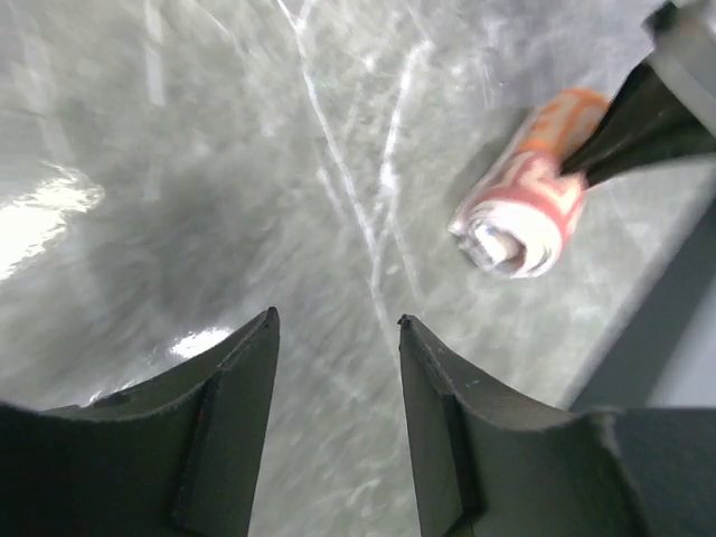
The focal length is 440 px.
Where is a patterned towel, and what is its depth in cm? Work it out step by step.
Location: (512, 224)
Endpoints: (483, 267), (604, 97)
Size in pixels = sqrt((604 - 483)^2 + (267 - 97)^2) = 209 px
Actual size ≈ 13.3 cm
Depth = focal length * actual size / size in pixels = 440 * 13.3 / 209 = 28.0 cm
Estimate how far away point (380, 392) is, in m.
0.278
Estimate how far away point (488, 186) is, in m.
0.282
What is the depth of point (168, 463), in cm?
6.3
